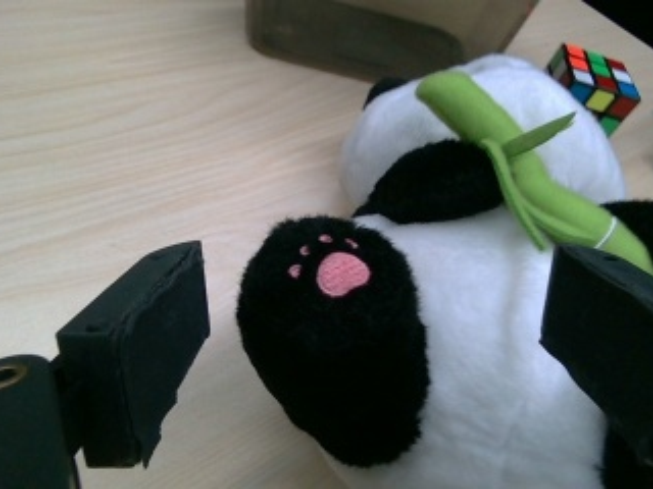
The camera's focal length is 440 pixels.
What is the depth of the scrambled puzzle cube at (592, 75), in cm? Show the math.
Real size ≈ 7.5 cm
Opposite edges: (563, 44), (629, 114)
Apparent size = √((629 − 563)² + (114 − 44)²) = 96 px
Distance = focal length × real size ÷ apparent size = 440 × 7.5 ÷ 96 = 34.4 cm
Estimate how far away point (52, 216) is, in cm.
22.7
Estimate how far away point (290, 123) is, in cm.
31.1
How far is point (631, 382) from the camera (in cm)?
7.0
